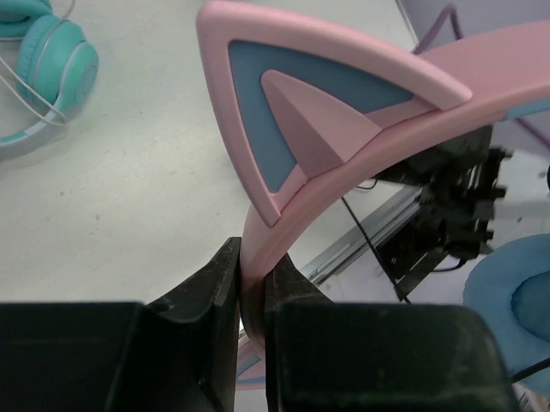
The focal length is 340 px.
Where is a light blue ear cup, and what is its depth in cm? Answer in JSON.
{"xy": [58, 62], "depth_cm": 31.5}
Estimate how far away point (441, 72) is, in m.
0.062
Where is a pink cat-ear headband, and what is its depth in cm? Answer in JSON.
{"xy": [321, 105], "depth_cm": 6.6}
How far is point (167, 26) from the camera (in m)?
0.439
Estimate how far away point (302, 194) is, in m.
0.080
